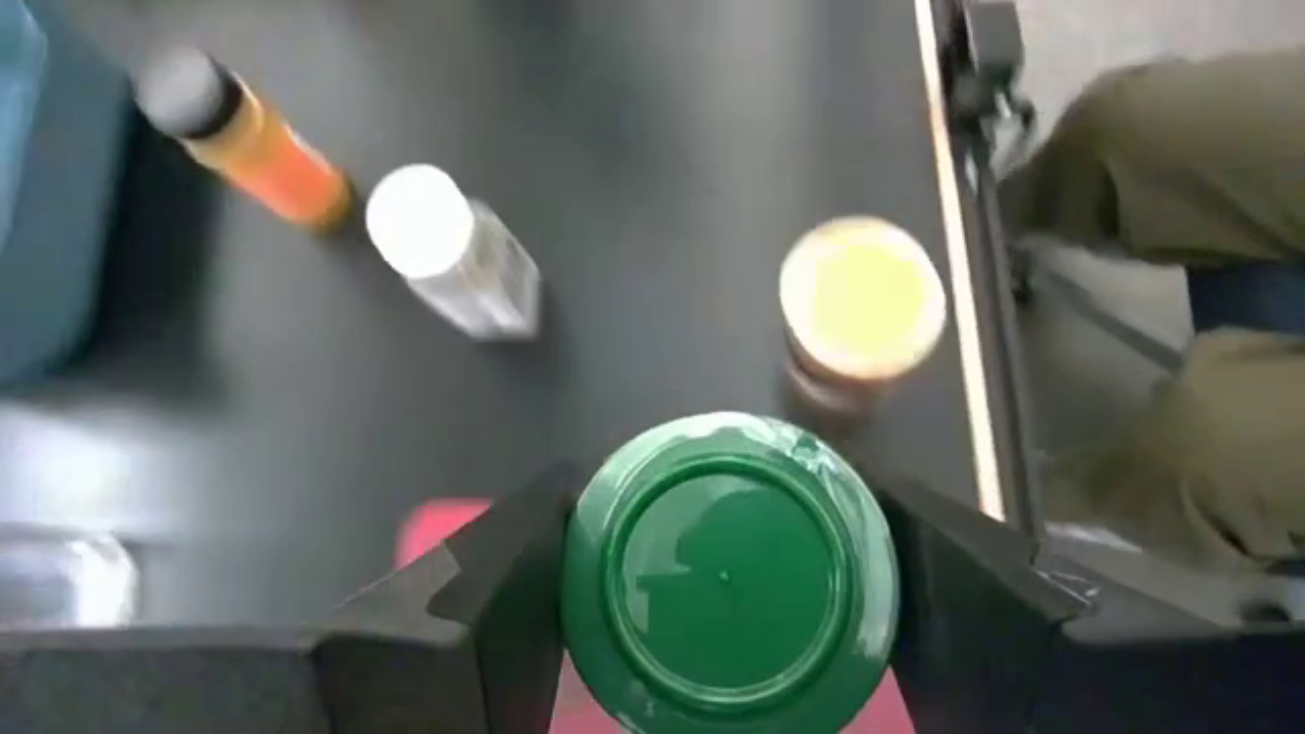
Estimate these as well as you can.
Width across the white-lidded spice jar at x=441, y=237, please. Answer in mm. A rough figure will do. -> 52
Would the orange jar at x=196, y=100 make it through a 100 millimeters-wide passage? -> Yes
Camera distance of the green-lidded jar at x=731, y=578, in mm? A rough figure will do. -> 85
